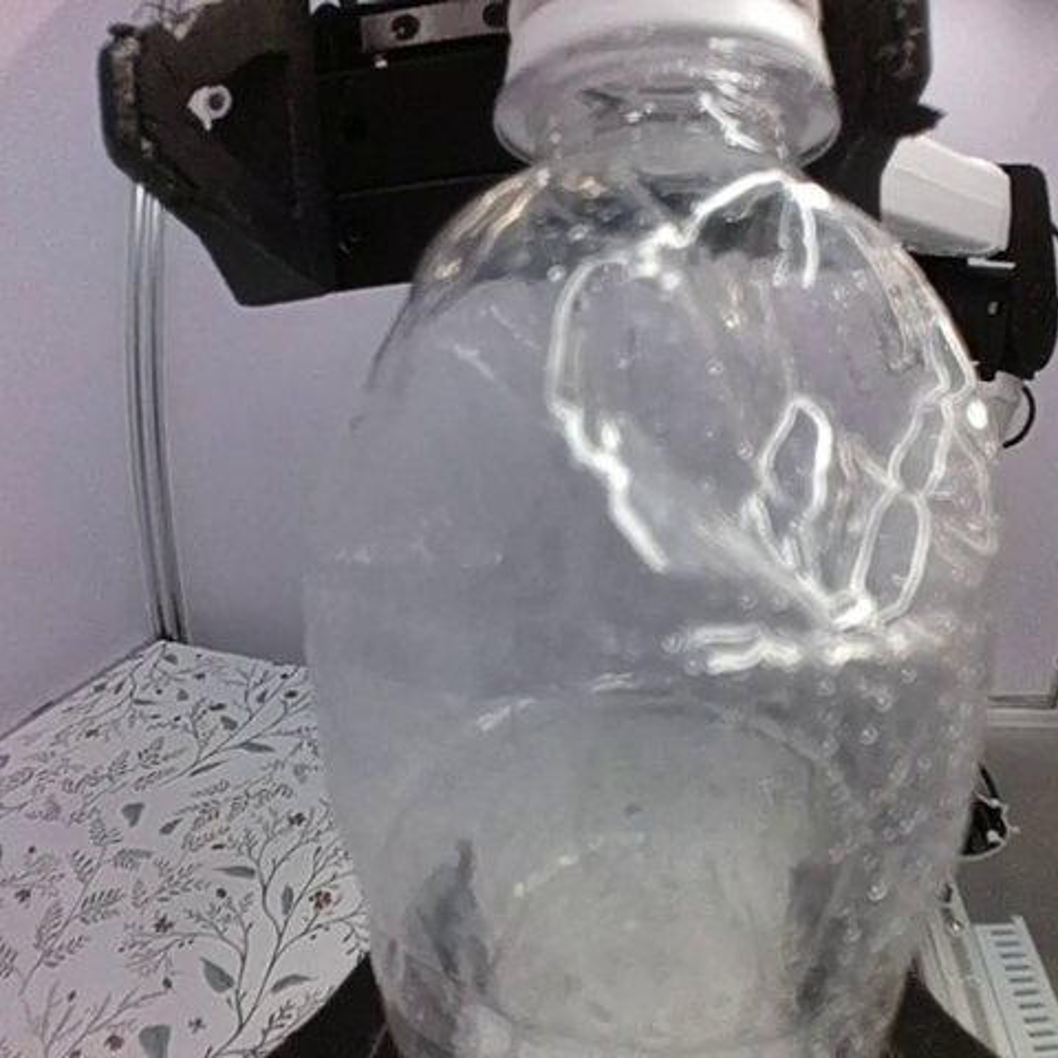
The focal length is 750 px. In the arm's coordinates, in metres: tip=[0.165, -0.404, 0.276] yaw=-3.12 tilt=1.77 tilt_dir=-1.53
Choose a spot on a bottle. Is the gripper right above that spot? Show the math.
Bottle: at (622, 629)
Spot straight below the gripper: below the picture
Error right in the picture ≈ -0.004 m
Error up in the picture ≈ -0.028 m (measured in the arm's xy plane; from this camera angle, the point appears above the landing spot)
Picture right, in the arm's axes = (cos(yaw), sin(yaw)) = (cos(-3.12), sin(-3.12)) = (-1.000, -0.022)
Picture up, in the arm's axes = (-sin(yaw), cos(yaw)) = (0.022, -1.000)
Move = error right × picture right + error up × picture up = -0.004 × (-1.000, -0.022) + (-0.028) × (0.022, -1.000) = (0.003, 0.028) m
New position = tip + move = (0.165, -0.404) + (0.003, 0.028) = (0.168, -0.376) m
Distance to move = √(0.003² + 0.028²) = 0.028 m
Lined up (within 0.02 m)? 0.028 ≥ 0.02, so no
